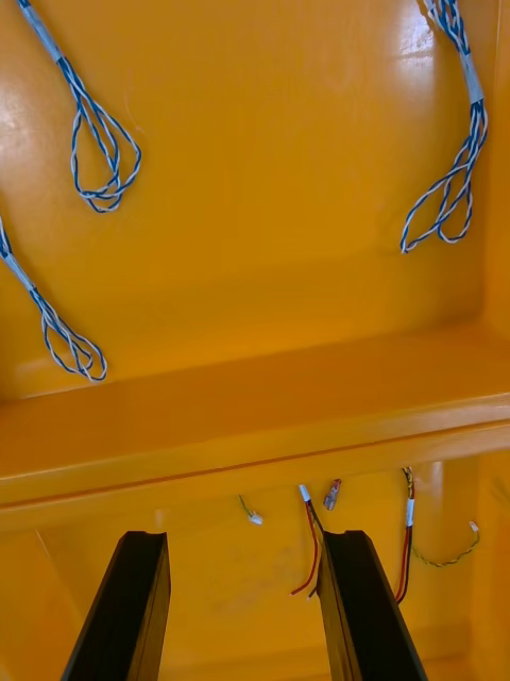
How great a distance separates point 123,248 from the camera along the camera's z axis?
0.21m

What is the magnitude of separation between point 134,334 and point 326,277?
0.349 ft

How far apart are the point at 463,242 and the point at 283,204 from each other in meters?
0.10

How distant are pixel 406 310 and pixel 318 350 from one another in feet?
0.17

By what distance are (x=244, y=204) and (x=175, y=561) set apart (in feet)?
0.80

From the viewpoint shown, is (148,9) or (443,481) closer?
(148,9)

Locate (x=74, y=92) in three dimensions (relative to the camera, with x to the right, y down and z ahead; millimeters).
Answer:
(-73, -106, 177)

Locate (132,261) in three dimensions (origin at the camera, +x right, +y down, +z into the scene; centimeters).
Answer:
(-5.7, -4.0, 21.0)

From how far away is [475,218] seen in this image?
21.0cm

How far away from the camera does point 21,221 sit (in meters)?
0.20

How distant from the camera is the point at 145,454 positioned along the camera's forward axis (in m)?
0.18

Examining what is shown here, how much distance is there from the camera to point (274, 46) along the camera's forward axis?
0.18 m

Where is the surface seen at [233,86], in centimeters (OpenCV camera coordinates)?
(-0.6, -11.1, 18.2)

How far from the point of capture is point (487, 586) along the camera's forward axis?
0.30 metres

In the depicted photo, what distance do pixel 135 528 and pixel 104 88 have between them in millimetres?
255

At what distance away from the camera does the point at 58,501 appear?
0.19 meters

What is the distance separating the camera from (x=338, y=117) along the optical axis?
0.620 feet

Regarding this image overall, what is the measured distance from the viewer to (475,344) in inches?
8.44

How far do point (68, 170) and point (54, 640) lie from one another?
0.30 meters

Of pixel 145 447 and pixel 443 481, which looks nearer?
pixel 145 447

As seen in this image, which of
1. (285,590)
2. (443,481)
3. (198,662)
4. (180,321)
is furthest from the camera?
(198,662)

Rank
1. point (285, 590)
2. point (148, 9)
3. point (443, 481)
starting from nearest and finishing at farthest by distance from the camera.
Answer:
point (148, 9)
point (443, 481)
point (285, 590)

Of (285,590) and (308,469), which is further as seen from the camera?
(285,590)
